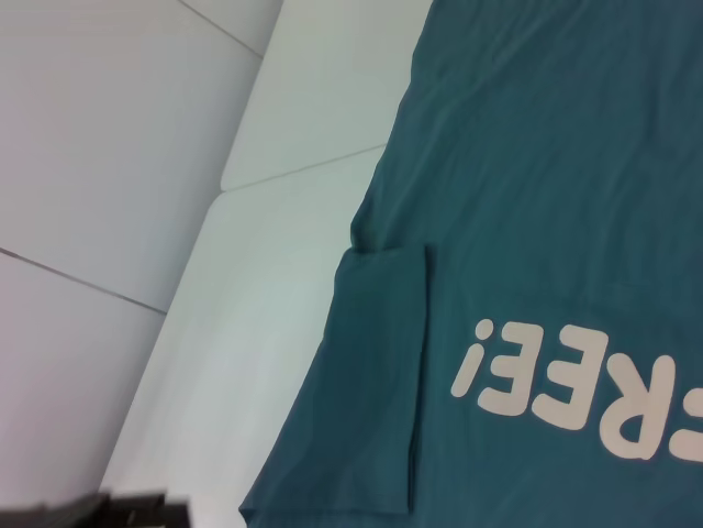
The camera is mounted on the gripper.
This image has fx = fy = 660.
i need the depth for the spot at (409,65)
61.4 centimeters
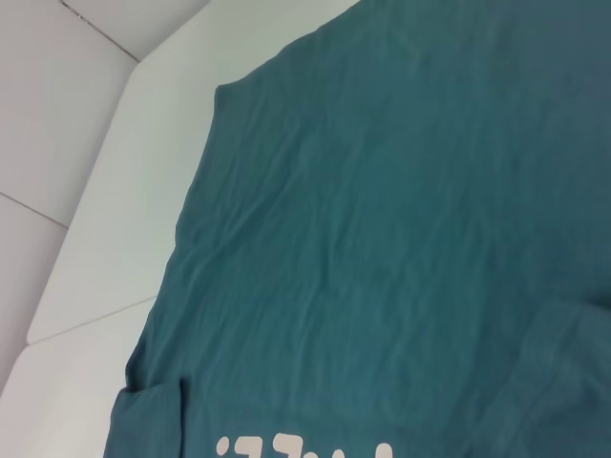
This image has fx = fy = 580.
i need the depth for the spot at (129,151)
95.6 centimeters
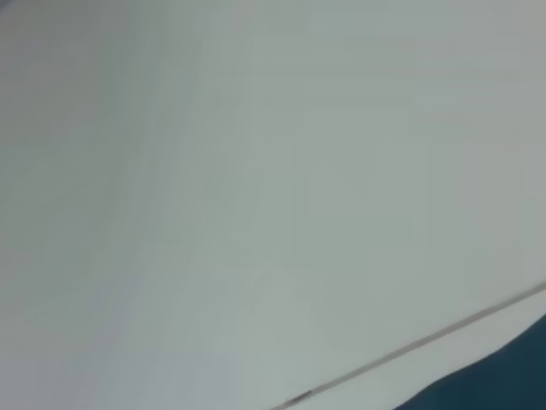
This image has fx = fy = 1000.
i need the depth for the spot at (136,53)
72.7 centimeters
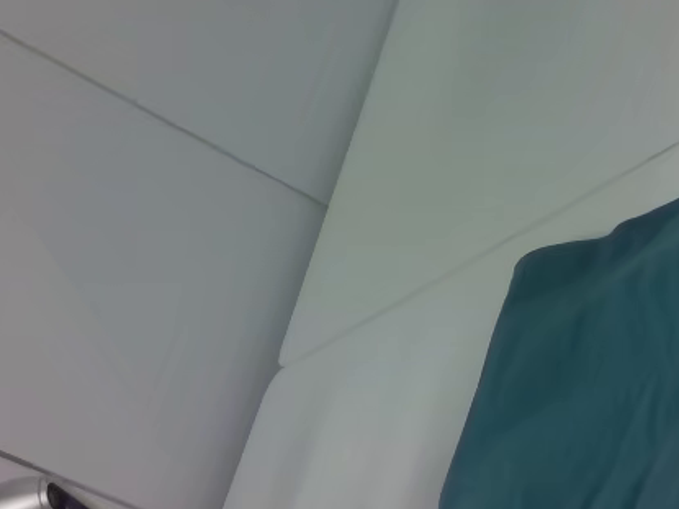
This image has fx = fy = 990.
i need the depth for the shirt at (674,434)
42.1 centimeters
